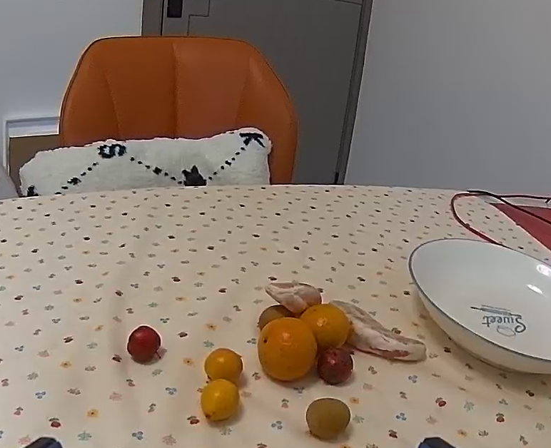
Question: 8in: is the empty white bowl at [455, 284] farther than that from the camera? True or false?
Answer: true

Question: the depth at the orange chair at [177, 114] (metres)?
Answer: It's roughly 1.079m from the lens.

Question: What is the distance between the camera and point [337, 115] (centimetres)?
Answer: Roughly 220.5cm.

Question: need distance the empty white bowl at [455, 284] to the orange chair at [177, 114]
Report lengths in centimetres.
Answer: 74.8cm or so.

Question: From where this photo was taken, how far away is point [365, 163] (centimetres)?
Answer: Roughly 215.3cm.

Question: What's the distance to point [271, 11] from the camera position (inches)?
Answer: It's 75.9in away.

